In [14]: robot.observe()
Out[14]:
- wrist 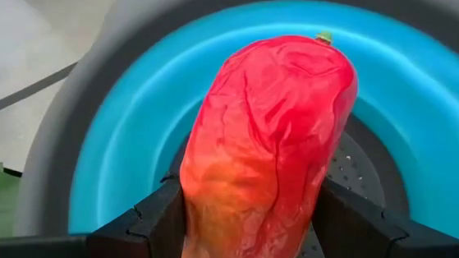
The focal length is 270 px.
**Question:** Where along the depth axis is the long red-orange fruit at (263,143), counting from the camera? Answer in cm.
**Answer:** About 8.0 cm.

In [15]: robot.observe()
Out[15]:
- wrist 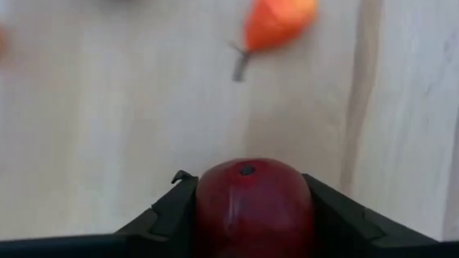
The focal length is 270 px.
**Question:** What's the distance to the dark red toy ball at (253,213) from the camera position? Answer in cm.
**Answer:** About 7.5 cm.

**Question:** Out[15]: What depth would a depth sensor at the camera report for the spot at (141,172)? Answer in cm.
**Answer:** About 14.1 cm.

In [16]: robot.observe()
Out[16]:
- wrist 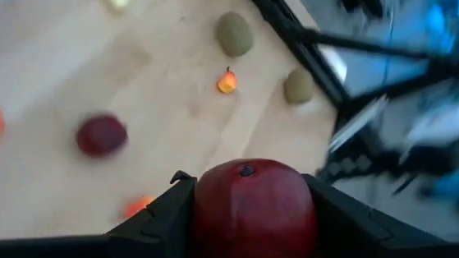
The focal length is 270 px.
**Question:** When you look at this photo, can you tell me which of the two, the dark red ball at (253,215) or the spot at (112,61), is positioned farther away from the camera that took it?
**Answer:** The spot at (112,61).

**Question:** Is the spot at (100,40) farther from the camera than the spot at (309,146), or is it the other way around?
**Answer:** The spot at (309,146).

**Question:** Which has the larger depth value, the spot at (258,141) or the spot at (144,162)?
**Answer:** The spot at (258,141).

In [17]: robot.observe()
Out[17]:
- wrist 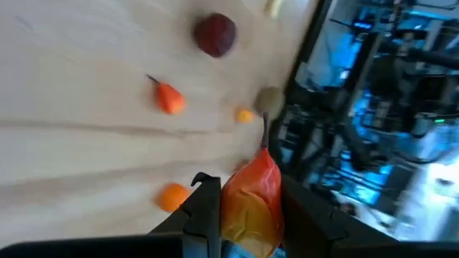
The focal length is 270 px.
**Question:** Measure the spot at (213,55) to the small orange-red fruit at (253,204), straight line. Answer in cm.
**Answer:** About 25.8 cm.

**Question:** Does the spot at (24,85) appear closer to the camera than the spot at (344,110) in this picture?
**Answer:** Yep.

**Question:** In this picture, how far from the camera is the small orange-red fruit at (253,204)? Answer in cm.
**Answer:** About 8.2 cm.

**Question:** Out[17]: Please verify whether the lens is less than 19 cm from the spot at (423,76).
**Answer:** Nope.

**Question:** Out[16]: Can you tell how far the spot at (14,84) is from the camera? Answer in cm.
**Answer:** About 24.6 cm.

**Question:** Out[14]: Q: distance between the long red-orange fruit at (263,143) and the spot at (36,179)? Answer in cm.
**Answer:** About 8.5 cm.

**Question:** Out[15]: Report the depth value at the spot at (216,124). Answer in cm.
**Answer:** About 13.7 cm.

